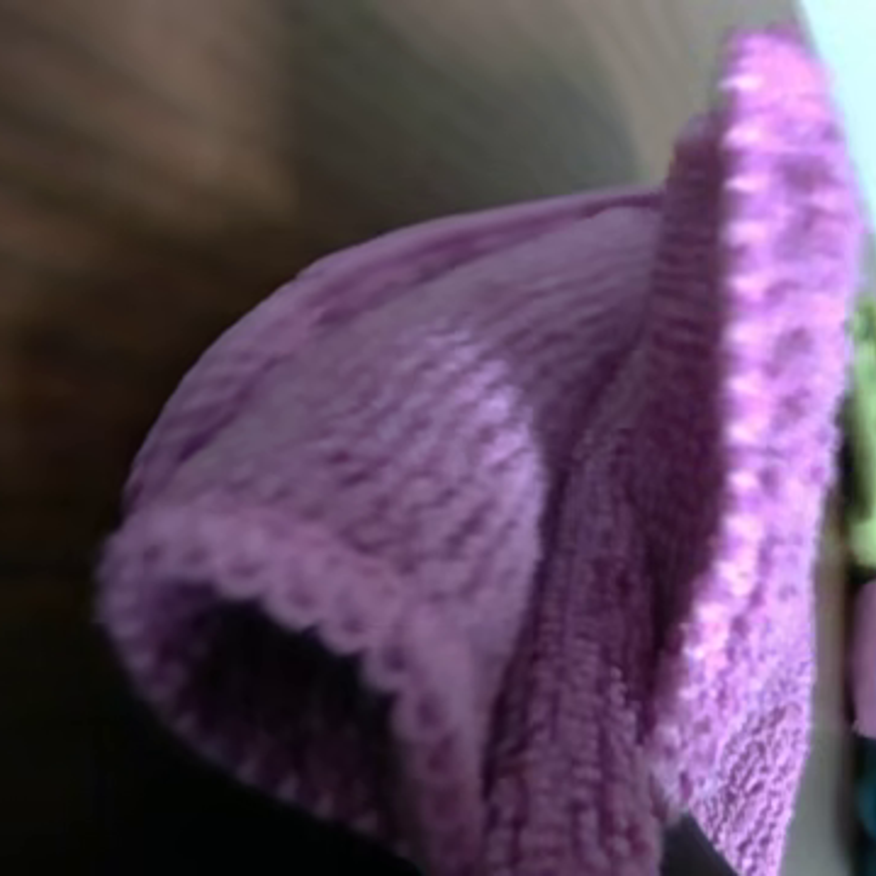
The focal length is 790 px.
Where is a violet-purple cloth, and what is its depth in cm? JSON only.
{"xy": [461, 551], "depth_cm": 6.4}
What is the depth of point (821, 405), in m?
0.076
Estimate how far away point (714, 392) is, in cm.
7.0
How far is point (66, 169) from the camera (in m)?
0.066
